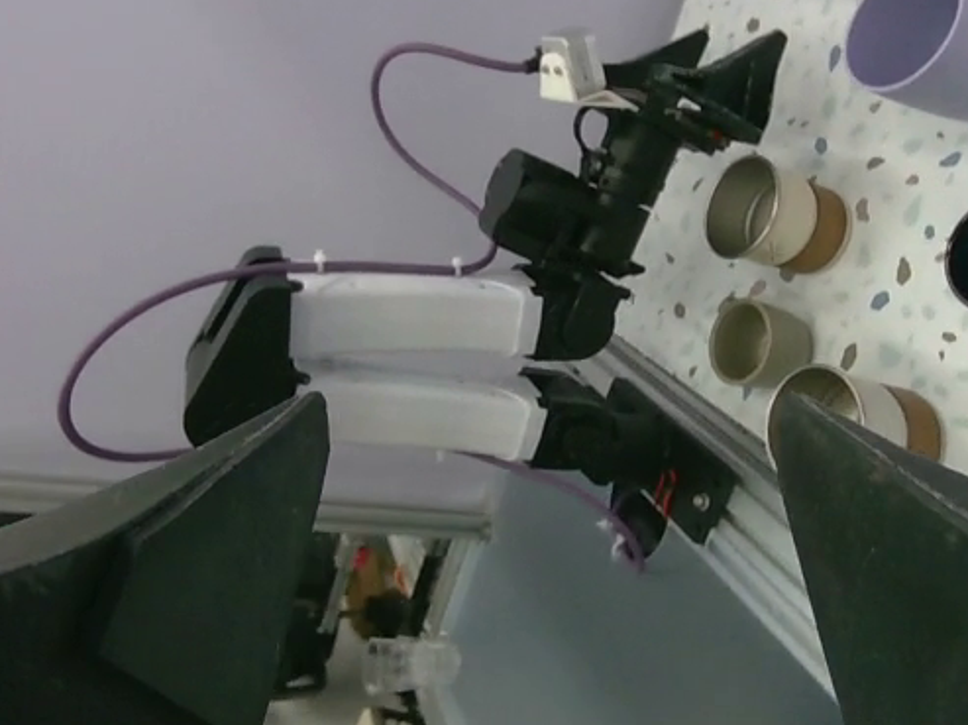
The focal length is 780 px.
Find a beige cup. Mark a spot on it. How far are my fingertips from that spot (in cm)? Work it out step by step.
Where the fingertips would meet: at (550, 401), depth ≈ 14.9 cm
Beige cup: at (784, 219), depth ≈ 53.5 cm
Forward = object depth − fingertip depth = 53.5 − 14.9 = 38.6 cm
Right of the fingertips ≈ 15.9 cm
Down from the fingertips ≈ -8.0 cm
Distance = √(forward² + right² + down²) = √(38.6² + 15.9² + (-8.0)²) = 42.5 cm
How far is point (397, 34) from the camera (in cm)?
77.1
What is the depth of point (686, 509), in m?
0.654
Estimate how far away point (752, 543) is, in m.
0.593
